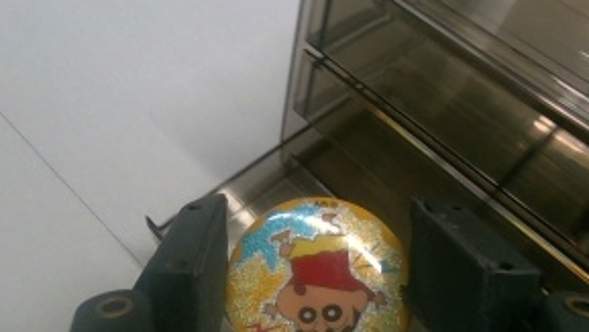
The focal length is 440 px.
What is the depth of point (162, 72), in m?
0.237
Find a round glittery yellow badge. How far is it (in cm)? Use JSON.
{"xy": [318, 314], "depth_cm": 8.2}
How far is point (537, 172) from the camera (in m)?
0.113
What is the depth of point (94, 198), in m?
0.194
